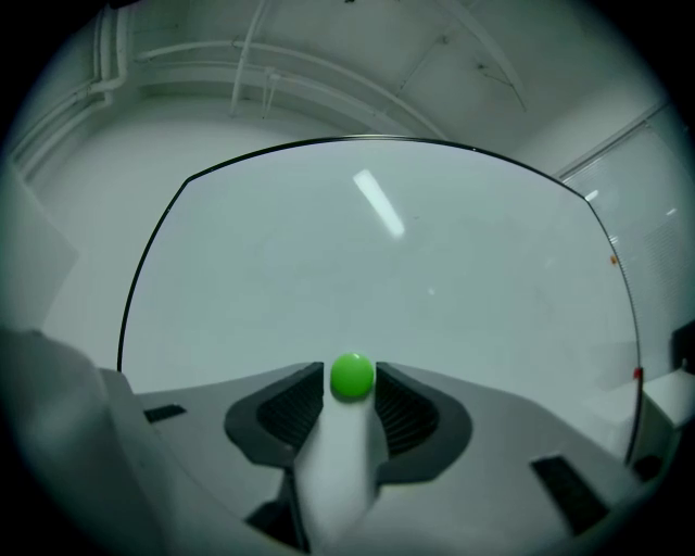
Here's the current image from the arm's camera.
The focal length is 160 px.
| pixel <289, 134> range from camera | 106.2 cm |
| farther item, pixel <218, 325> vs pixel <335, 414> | pixel <218, 325> |
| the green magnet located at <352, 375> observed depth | 11.2 cm |
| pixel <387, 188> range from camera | 18.4 cm |
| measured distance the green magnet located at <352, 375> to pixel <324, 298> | 6.5 cm |
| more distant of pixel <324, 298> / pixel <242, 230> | pixel <242, 230> |
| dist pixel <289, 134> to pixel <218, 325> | 159.8 cm |
